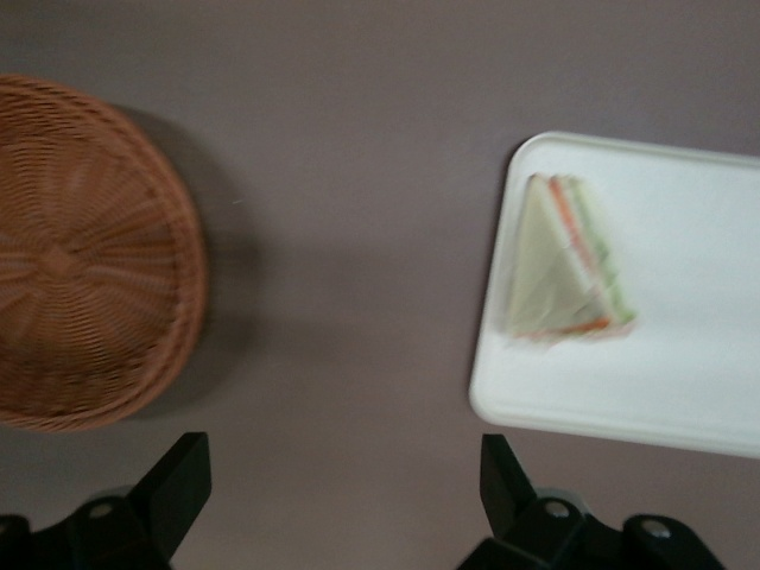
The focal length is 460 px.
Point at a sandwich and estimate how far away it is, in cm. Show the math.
Position in the image: (565, 260)
Endpoints: (567, 336), (588, 189)
Apparent span = sqrt((588 - 567)**2 + (336 - 189)**2) = 148 px
Physical span ~ 13.0 cm
Depth = focal length * physical span / apparent span = 460 * 13.0 / 148 = 40.4 cm
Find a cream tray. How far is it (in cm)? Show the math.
Position in the image: (689, 380)
Endpoints: (612, 438), (650, 145)
Apparent span = sqrt((650 - 612)**2 + (438 - 145)**2) = 295 px
Physical span ~ 27.0 cm
Depth = focal length * physical span / apparent span = 460 * 27.0 / 295 = 42.1 cm
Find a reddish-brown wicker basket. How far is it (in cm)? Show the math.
Position in the image: (84, 248)
Endpoints: (103, 103), (103, 424)
Apparent span = 424 - 103 = 321 px
Physical span ~ 26.3 cm
Depth = focal length * physical span / apparent span = 460 * 26.3 / 321 = 37.7 cm
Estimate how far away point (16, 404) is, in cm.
41.1
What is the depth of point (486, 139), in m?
0.395
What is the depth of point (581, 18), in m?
0.375
